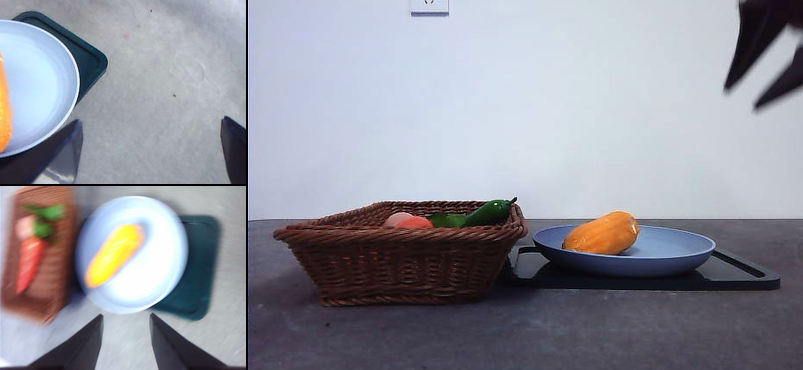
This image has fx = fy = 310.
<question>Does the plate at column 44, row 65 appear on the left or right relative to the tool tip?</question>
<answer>left</answer>
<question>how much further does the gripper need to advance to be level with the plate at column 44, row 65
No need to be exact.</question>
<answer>approx. 32 centimeters</answer>
